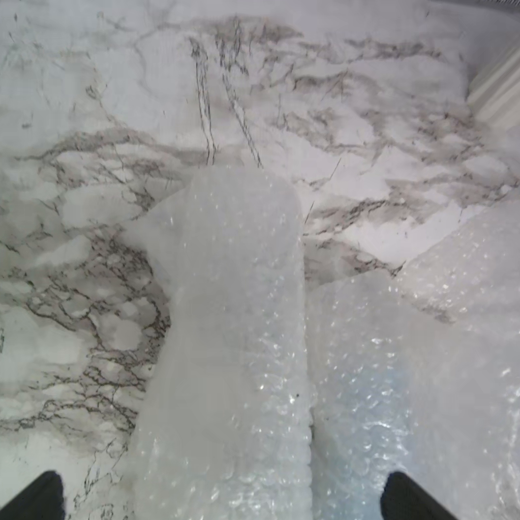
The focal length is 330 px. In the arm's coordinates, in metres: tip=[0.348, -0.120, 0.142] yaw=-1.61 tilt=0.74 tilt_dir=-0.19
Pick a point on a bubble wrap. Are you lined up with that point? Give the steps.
Bubble wrap: at (221, 439)
Spot straight below the gripper: (202, 455)
Gap right in the image ≈ 0.009 m
Gap up in the image ≈ 0.006 m
Image right, in the arm's axes = (cos(yaw), sin(yaw)) = (cos(-1.61), sin(-1.61)) = (-0.039, -0.999)
Image up, in the arm's axes = (-sin(yaw), cos(yaw)) = (0.999, -0.039)
Move = gap right × image right + gap up × image up = 0.009 × (-0.039, -0.999) + 0.006 × (0.999, -0.039) = (0.006, -0.009) m
Goal = tip + move = (0.348, -0.120) + (0.006, -0.009) = (0.354, -0.129) m
Distance to move = √(0.006² + (-0.009)²) = 0.011 m
Lined up (within 0.02 m)? 0.011 < 0.02, so yes
